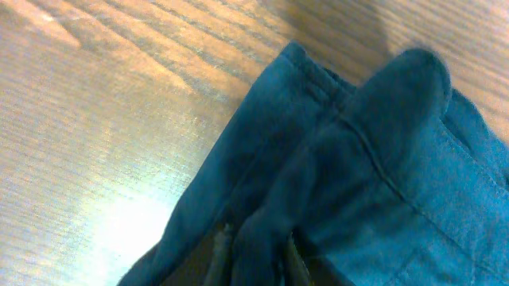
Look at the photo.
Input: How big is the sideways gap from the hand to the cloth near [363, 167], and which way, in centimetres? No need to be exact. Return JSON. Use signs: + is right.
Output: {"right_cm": 7}
